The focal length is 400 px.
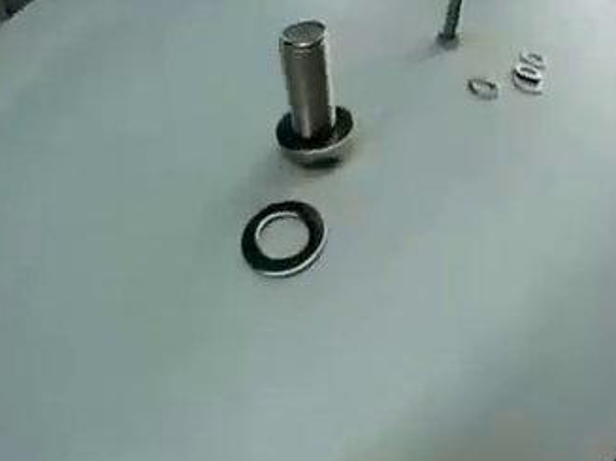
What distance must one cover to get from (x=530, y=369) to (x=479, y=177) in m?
0.092

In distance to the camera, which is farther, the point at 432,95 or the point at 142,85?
the point at 142,85

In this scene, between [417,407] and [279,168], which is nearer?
[417,407]

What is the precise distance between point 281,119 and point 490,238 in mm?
111

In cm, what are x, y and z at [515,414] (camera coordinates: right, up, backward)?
(7.3, -6.5, -11.7)

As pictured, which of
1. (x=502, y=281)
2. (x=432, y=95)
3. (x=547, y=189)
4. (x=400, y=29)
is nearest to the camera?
(x=502, y=281)

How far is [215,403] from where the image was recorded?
13.8 cm

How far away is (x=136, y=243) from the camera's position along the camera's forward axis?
183 millimetres

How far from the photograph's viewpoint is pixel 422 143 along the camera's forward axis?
18.9cm

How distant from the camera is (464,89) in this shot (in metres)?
0.211

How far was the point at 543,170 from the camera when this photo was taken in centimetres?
17.3

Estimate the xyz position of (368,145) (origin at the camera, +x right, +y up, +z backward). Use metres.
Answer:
(0.028, 0.042, -0.193)

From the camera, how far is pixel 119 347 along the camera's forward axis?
0.157 metres

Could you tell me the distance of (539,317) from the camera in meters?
0.135

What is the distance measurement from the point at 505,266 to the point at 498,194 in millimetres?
38

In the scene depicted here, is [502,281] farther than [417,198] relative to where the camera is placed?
No

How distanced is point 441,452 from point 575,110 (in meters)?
0.210

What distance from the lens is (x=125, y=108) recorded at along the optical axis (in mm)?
249

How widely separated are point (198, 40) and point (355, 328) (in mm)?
256

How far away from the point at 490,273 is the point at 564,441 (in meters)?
0.074

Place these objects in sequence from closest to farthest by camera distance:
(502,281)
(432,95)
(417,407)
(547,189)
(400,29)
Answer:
(417,407), (502,281), (547,189), (432,95), (400,29)

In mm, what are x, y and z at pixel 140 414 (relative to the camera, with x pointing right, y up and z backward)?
(-72, -69, -140)

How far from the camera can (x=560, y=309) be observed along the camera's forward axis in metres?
0.135
